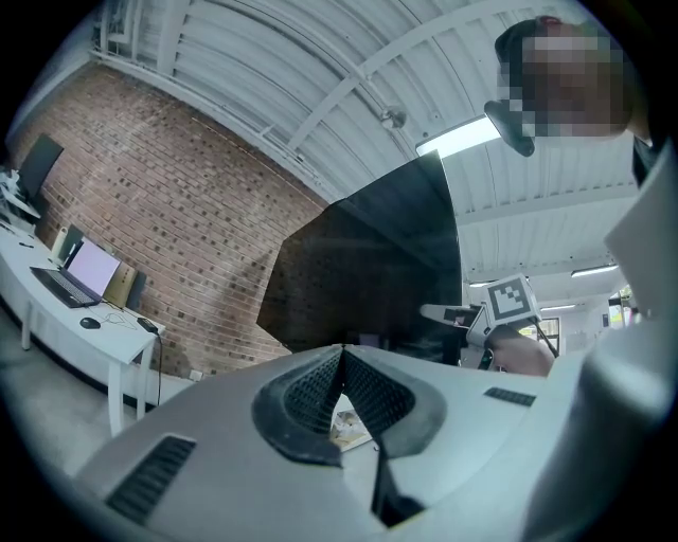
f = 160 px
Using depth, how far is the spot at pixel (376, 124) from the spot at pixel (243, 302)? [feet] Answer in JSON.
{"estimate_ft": 6.5}
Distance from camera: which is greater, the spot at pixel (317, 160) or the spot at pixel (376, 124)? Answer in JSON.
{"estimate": "spot at pixel (317, 160)"}
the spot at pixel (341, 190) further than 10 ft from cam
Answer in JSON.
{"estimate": false}
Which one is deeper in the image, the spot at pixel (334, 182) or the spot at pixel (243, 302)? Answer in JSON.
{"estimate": "spot at pixel (334, 182)"}
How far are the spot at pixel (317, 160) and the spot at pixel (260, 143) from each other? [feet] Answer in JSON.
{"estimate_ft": 2.3}
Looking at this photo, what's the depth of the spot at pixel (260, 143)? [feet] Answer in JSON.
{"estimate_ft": 4.1}
